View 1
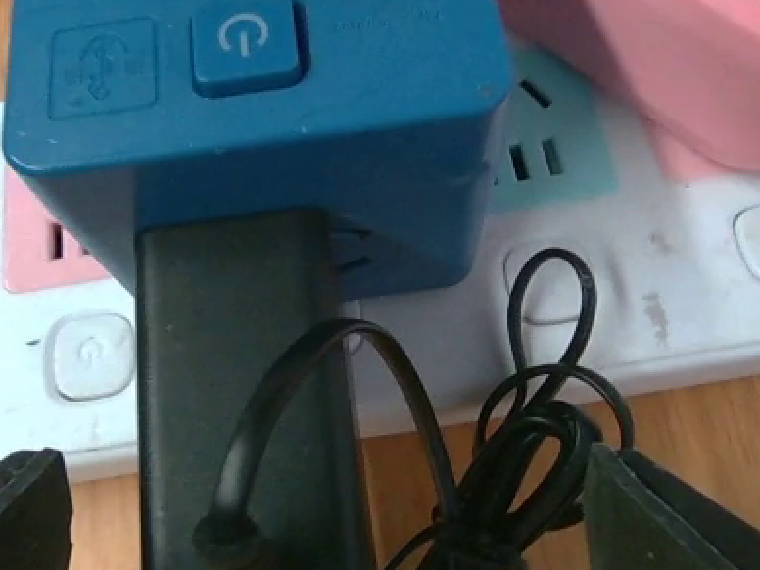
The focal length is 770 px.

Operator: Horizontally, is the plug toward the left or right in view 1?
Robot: left
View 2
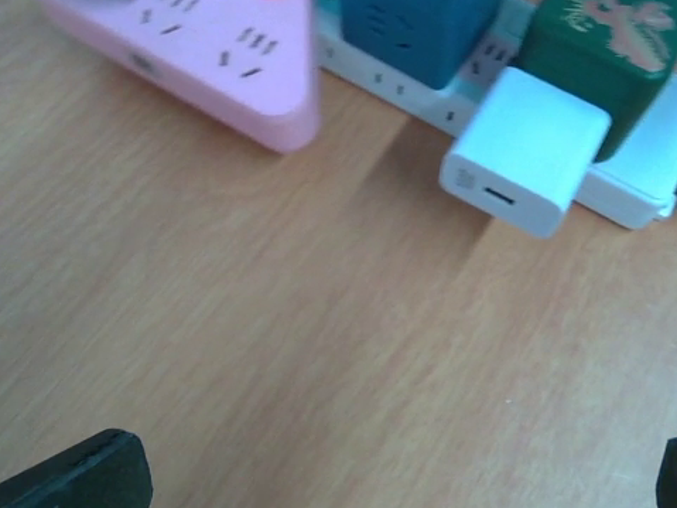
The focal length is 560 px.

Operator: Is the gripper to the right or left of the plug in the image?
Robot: left
